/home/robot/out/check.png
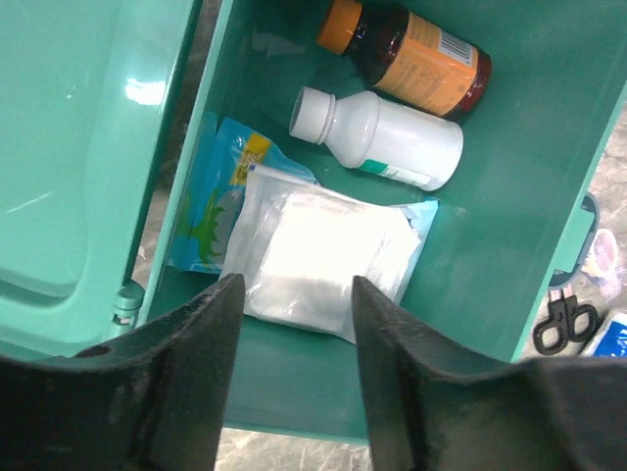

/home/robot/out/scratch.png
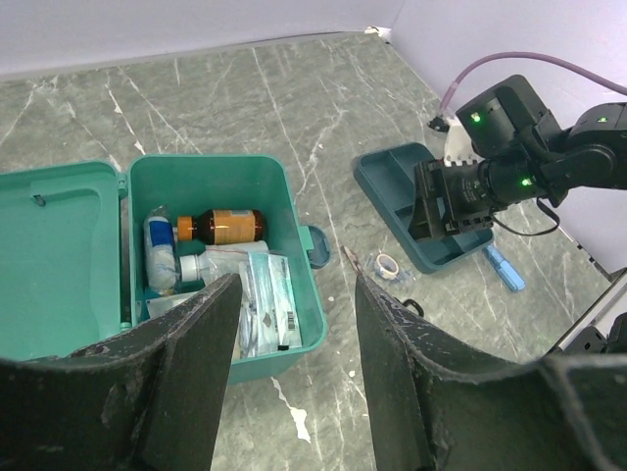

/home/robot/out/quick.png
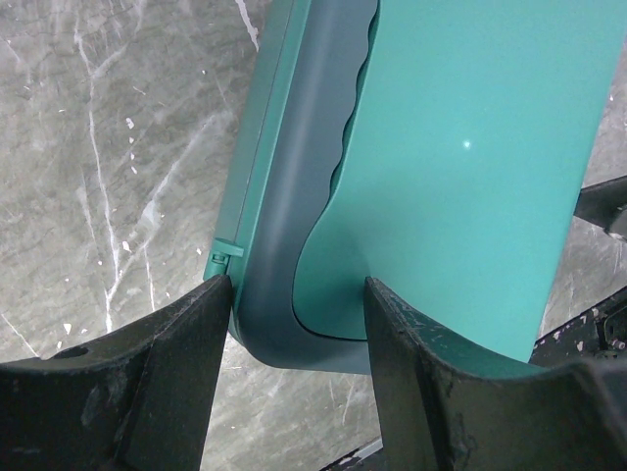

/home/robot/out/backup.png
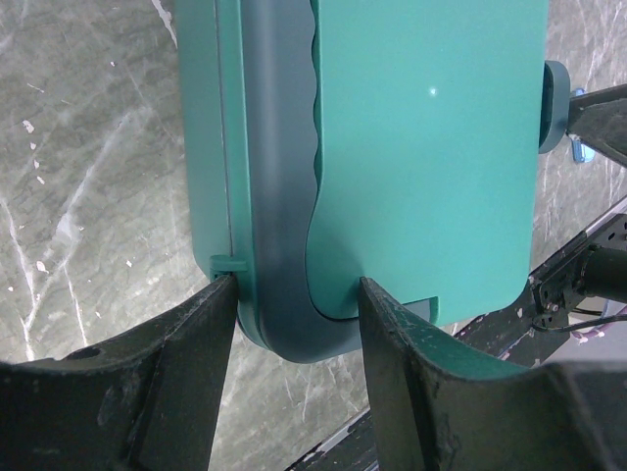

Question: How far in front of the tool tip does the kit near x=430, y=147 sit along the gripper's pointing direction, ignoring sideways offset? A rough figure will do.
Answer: Around 47 mm

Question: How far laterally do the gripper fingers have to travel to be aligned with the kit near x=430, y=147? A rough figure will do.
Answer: Right by 46 mm

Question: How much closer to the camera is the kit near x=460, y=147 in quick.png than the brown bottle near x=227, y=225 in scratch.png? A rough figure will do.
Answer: 297 mm

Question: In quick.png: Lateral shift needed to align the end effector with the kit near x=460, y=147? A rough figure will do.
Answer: Right by 59 mm

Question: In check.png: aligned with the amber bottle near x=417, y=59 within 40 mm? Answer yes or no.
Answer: No

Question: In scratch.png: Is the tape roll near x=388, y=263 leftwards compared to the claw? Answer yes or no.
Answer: No

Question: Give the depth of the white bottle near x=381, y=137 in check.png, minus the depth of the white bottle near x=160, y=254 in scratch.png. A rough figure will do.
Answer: -192 mm

